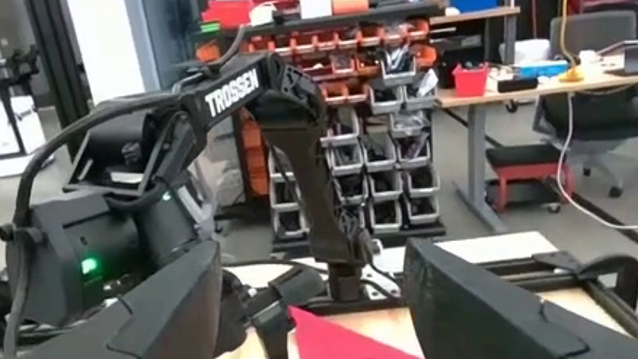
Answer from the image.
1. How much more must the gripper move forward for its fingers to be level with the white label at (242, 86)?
34.9 cm
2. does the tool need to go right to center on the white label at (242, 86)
No
